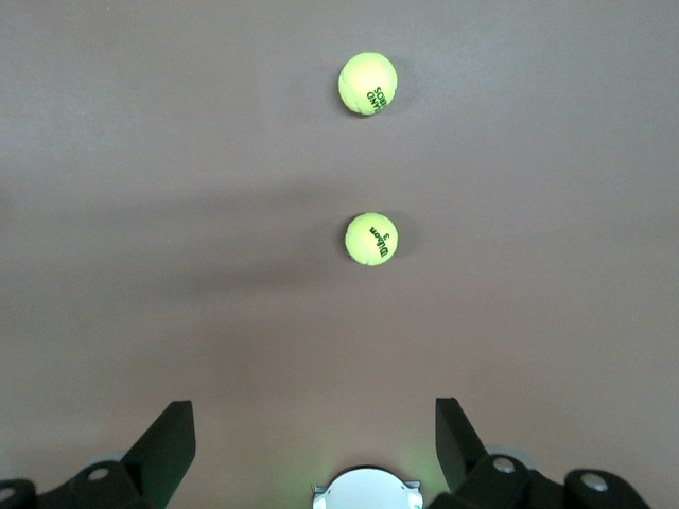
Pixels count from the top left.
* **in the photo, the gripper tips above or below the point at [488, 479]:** above
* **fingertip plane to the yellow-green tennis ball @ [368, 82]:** 32.0 cm
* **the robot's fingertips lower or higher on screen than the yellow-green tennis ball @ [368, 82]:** lower
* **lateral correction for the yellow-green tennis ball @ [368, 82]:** right
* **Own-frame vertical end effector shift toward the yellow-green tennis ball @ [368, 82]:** up
